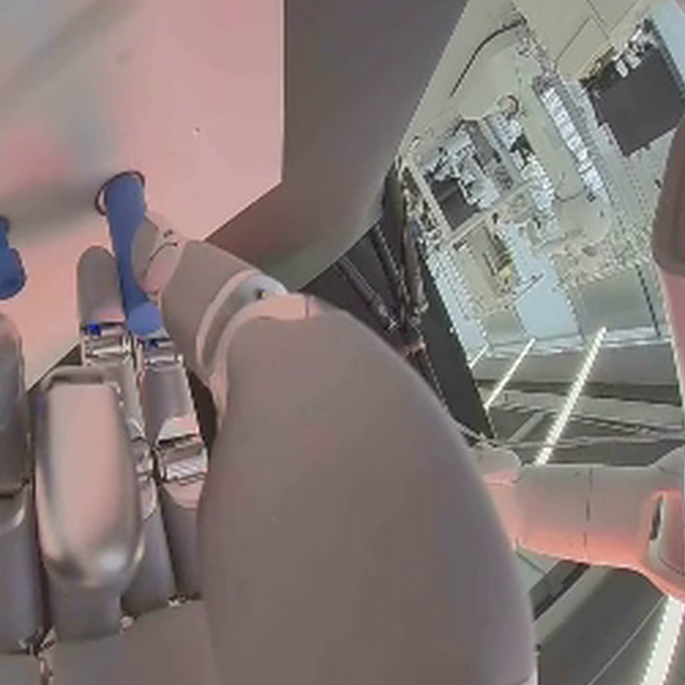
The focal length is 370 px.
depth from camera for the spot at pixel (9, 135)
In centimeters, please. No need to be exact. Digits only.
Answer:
7
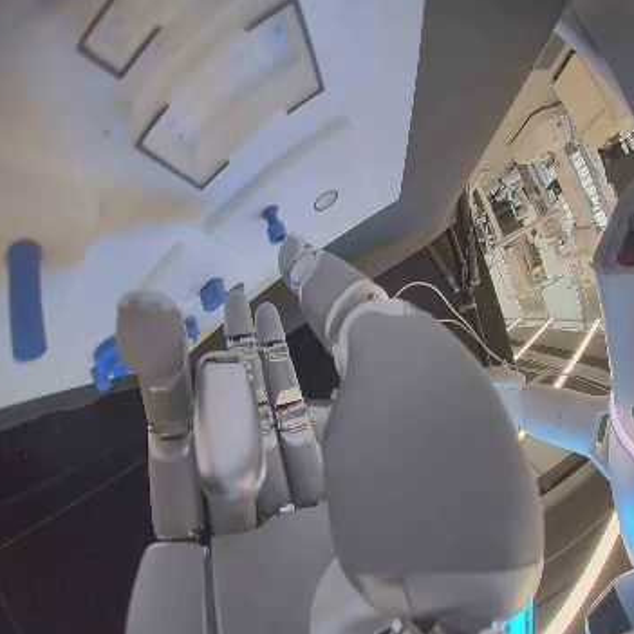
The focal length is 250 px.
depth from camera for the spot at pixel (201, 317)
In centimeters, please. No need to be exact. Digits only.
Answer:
27
